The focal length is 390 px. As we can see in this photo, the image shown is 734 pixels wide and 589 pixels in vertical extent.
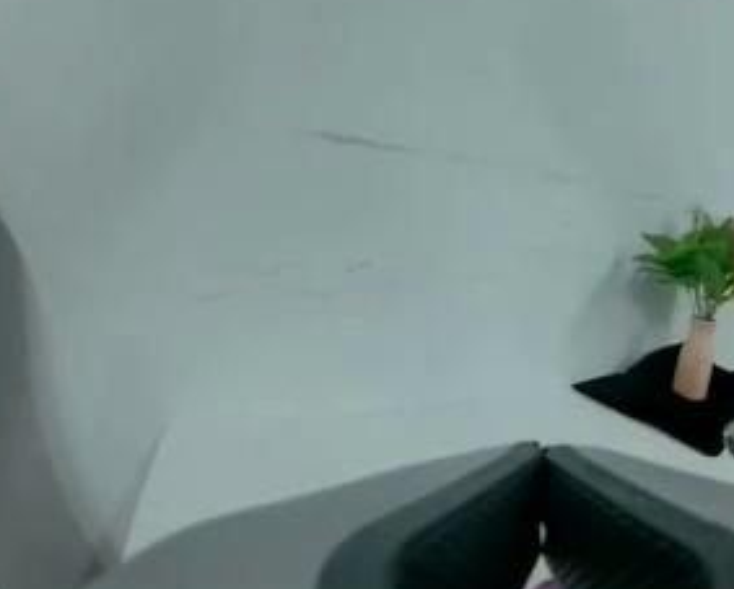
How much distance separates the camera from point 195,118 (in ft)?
1.274

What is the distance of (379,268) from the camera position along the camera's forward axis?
45.4 cm

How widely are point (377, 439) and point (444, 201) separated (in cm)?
27.7

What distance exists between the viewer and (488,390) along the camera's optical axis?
517 mm

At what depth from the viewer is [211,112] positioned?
0.390 meters

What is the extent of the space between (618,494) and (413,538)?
0.144 feet

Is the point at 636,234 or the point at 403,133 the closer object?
the point at 403,133

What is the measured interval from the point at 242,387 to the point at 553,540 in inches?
16.13

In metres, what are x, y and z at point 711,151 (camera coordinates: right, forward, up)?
(0.630, 0.510, 0.276)

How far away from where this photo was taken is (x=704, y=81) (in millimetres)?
470

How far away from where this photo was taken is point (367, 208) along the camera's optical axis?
0.436 m

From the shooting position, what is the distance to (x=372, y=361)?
0.478m

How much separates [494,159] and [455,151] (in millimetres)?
52

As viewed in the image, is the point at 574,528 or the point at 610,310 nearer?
the point at 574,528

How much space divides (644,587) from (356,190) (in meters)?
0.416

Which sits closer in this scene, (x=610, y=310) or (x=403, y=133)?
(x=403, y=133)

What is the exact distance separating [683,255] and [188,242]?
0.597m

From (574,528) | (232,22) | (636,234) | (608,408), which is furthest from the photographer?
(636,234)

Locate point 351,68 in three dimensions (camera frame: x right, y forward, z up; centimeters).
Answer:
(-3.1, 39.8, 23.5)

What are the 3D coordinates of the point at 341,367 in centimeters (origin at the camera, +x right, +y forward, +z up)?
(-3.1, 47.3, -8.2)

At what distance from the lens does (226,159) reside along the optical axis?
404 mm

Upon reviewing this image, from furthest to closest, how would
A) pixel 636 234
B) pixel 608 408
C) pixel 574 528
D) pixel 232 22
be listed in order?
pixel 636 234 > pixel 608 408 > pixel 232 22 > pixel 574 528

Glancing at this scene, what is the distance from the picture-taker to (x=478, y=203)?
0.455 metres
